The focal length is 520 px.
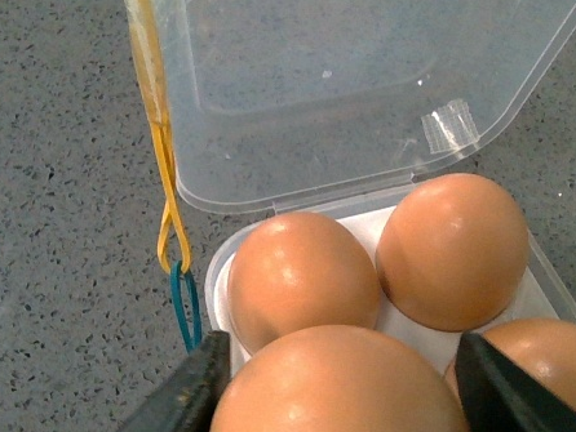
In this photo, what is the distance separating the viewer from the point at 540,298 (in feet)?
0.491

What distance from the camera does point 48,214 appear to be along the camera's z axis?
19.4cm

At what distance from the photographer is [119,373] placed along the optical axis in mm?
161

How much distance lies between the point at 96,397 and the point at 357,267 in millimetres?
94

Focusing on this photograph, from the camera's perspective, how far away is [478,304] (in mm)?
131

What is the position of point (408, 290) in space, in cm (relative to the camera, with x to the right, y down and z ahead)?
(3.2, 2.0, 13.6)

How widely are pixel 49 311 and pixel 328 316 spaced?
10.7 centimetres

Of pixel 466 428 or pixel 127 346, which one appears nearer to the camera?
pixel 466 428

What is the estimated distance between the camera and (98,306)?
17.4 centimetres

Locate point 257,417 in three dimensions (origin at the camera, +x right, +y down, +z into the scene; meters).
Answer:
(-0.004, 0.029, 0.073)

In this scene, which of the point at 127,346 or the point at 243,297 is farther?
the point at 127,346

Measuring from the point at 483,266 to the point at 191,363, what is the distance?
7.9 centimetres

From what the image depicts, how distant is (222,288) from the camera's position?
0.136 metres

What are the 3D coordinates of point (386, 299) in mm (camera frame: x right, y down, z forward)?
(28, 24, 144)

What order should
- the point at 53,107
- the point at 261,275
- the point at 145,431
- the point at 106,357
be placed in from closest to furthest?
1. the point at 145,431
2. the point at 261,275
3. the point at 106,357
4. the point at 53,107

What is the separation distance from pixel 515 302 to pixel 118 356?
123 millimetres

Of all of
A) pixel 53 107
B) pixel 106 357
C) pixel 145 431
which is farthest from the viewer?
pixel 53 107

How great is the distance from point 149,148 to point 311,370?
160 mm

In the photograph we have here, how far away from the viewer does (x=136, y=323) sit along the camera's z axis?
17.1cm

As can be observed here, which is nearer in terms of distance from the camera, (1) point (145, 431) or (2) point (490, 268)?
(1) point (145, 431)

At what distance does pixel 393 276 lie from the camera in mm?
139

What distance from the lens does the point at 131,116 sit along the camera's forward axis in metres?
0.224

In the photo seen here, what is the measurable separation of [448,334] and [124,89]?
6.90 inches
